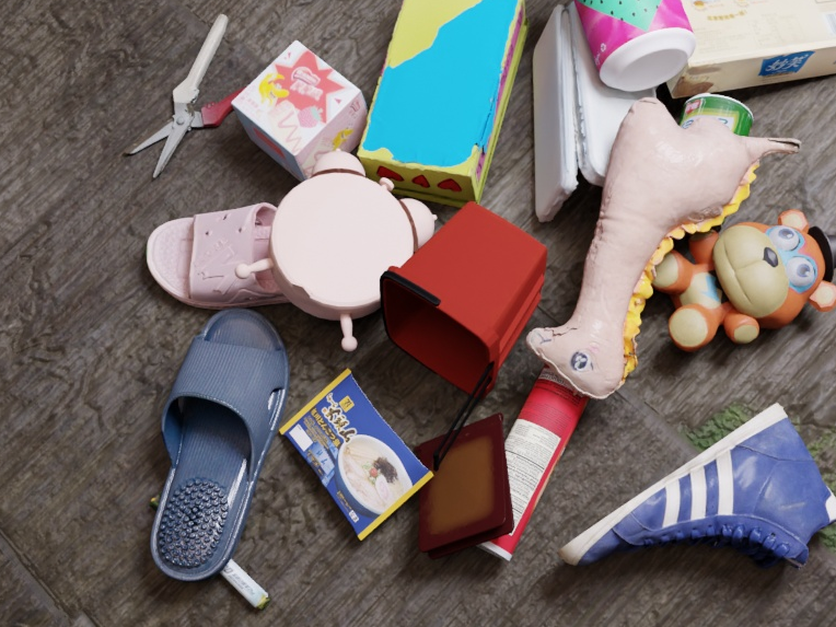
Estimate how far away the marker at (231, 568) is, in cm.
91.2
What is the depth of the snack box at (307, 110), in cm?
100.4
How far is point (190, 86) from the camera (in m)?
1.05
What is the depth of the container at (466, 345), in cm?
88.4
